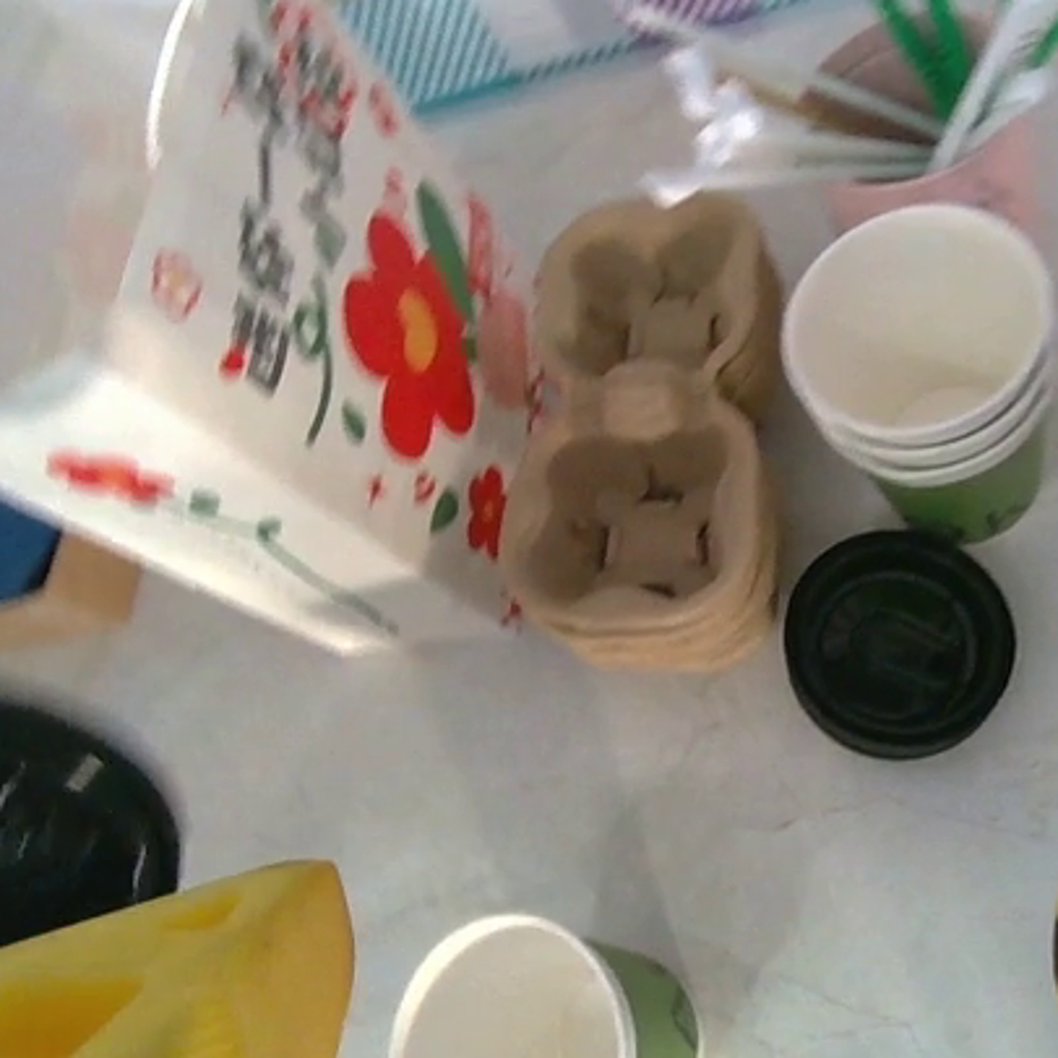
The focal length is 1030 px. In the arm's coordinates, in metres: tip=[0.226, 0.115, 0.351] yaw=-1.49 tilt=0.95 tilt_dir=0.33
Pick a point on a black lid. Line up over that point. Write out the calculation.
Black lid: pixel (900, 626)
Going straight down, the gripper lands at: (995, 991)
Error right in the image ≈ -0.018 m
Error up in the image ≈ 0.137 m
Image right, in the arm's axes = (cos(yaw), sin(yaw)) = (cos(-1.49), sin(-1.49)) = (0.081, -0.997)
Image up, in the arm's axes = (-sin(yaw), cos(yaw)) = (0.997, 0.081)
Move = error right × image right + error up × image up = -0.018 × (0.081, -0.997) + 0.137 × (0.997, 0.081) = (0.135, 0.029) m
Goal = tip + move = (0.226, 0.115) + (0.135, 0.029) = (0.361, 0.144) m
Length of the move = √(0.135² + 0.029²) = 0.138 m
Lined up already (within 0.02 m)? 0.138 ≥ 0.02, so no
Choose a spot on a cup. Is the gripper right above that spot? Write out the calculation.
Cup: pixel (543, 1035)
Going straight down, the gripper lands at: (995, 991)
Error right in the image ≈ -0.175 m
Error up in the image ≈ -0.015 m
Image right, in the arm's axes = (cos(yaw), sin(yaw)) = (cos(-1.49), sin(-1.49)) = (0.081, -0.997)
Image up, in the arm's axes = (-sin(yaw), cos(yaw)) = (0.997, 0.081)
Move = error right × image right + error up × image up = -0.175 × (0.081, -0.997) + (-0.015) × (0.997, 0.081) = (-0.029, 0.173) m
Goal = tip + move = (0.226, 0.115) + (-0.029, 0.173) = (0.197, 0.288) m
Length of the move = √((-0.029)² + 0.173²) = 0.175 m
Lined up (within 0.02 m)? 0.175 ≥ 0.02, so no
